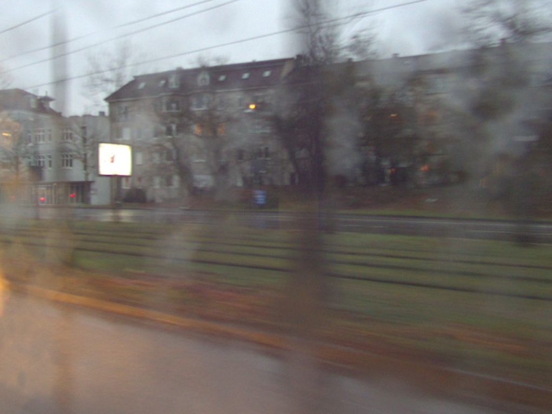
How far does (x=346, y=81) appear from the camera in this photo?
37.6 metres

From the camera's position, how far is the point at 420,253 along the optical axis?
1208 cm

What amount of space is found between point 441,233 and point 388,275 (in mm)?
6946

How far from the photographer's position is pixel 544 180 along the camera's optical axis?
26.5m

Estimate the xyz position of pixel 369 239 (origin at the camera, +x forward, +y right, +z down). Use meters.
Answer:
(15.55, 2.55, 0.87)

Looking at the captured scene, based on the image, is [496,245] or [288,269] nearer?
[288,269]

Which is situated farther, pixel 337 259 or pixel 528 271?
pixel 337 259

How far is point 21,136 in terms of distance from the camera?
67.4 meters

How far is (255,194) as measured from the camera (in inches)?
1343

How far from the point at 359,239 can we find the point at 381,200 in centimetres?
1683

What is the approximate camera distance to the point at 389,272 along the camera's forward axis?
29.7 ft

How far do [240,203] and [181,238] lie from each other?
68.1 feet

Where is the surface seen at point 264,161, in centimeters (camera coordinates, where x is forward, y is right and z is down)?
(3898, -86, -316)

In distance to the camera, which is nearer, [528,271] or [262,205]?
[528,271]

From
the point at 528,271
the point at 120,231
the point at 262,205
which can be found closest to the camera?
the point at 528,271

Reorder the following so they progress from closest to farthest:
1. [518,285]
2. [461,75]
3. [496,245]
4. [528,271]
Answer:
[518,285], [528,271], [496,245], [461,75]

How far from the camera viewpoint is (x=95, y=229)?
20.2 metres

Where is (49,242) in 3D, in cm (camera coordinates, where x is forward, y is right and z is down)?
(1496, -650, 99)

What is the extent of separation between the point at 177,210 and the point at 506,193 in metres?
21.9

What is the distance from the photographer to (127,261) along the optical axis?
410 inches

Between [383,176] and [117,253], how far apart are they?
29305 mm

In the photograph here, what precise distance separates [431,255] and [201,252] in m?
4.85

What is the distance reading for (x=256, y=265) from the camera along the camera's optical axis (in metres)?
9.97
